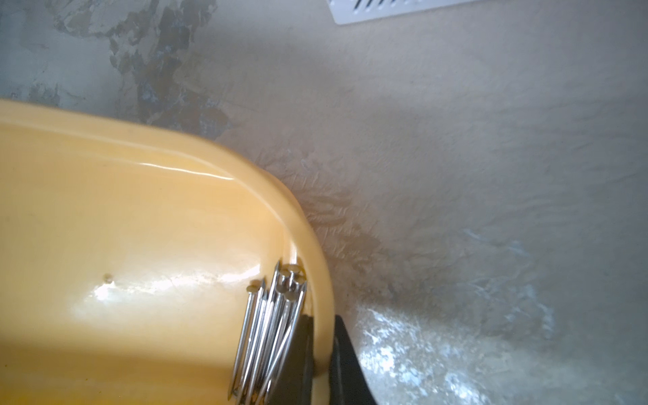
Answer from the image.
- From the camera, how far is the shallow yellow-orange plastic storage box at (140,227)? (in centimeters)
- about 13.4 cm
- From the camera, how far is the surface at (473,147)? (in centimeters)
- about 10.8 cm
- From the camera, how far is the surface at (462,228)? (in centimeters)
- about 11.0 cm
- From the camera, how far is the surface at (386,266)? (in centimeters)
- about 12.2 cm
- From the camera, how far is the surface at (258,93)? (in centimeters)
- about 15.2 cm
- From the camera, how far is the surface at (494,381)? (in centimeters)
- about 10.5 cm
- Is the distance from the camera to the surface at (183,84) smaller than the distance from the camera to the surface at (555,64)? Write 1 for yes and 0 for no.
- 0
